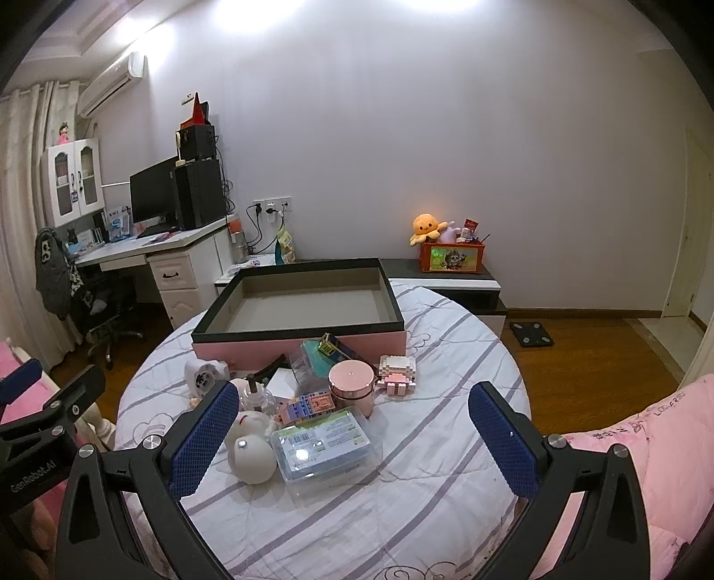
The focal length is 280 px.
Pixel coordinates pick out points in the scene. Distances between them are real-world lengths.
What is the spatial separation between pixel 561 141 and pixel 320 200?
5.143 ft

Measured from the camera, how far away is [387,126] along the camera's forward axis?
4.051ft

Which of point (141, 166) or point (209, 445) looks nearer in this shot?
point (209, 445)

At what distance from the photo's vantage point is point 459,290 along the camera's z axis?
1225 millimetres

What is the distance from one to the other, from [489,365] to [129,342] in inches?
89.74

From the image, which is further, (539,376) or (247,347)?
(539,376)

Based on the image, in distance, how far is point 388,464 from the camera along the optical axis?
0.717 feet

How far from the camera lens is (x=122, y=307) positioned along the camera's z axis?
1.435 meters

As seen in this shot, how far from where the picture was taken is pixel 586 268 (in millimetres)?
1417

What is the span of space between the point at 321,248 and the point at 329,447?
1.481m

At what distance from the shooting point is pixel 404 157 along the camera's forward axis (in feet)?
4.293

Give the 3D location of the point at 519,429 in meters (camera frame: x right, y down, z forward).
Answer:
(0.053, 0.039, 0.069)

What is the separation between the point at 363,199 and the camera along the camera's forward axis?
1.448 meters

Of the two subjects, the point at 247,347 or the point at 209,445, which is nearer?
the point at 209,445

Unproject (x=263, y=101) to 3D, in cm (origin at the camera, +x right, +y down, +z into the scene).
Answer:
(-50.9, -117.6, 120.1)

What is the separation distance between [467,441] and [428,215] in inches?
50.04

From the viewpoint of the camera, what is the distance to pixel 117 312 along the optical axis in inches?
54.70
